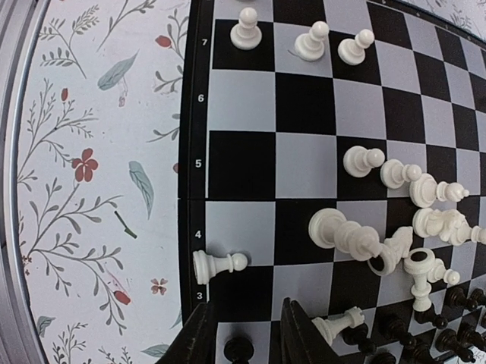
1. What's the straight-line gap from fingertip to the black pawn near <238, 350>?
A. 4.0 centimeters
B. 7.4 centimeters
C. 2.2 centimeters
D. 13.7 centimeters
A
